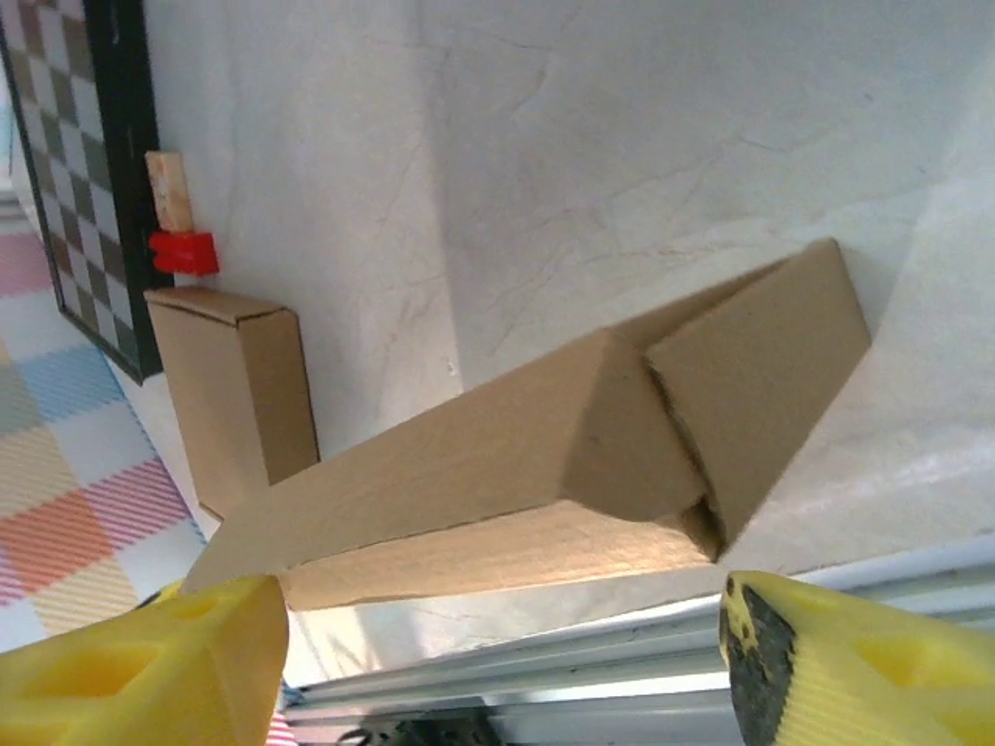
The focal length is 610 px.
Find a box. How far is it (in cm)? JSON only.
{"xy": [624, 454], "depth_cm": 10.7}
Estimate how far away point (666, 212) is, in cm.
24.1
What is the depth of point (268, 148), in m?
0.393
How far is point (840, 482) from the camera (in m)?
0.231
